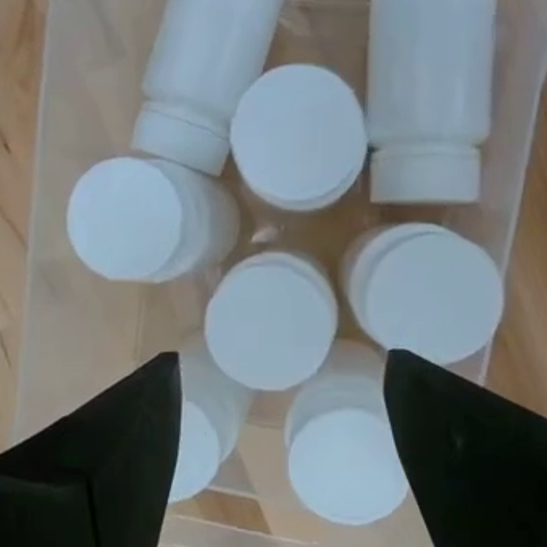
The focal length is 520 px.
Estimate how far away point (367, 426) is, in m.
0.145
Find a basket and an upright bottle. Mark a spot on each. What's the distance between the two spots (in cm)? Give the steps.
Basket: at (37, 279), depth: about 23.8 cm
Upright bottle: at (271, 318), depth: about 14.5 cm
Difference in the image plane: about 10.2 cm
Depth difference = 23.8 - 14.5 = 9.3 cm
Straight-line distance = sqrt(difference in the image plane^2 + depth difference^2) = sqrt(10.2^2 + 9.3^2) = 13.8 cm
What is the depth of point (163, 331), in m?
0.230
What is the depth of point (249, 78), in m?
0.179
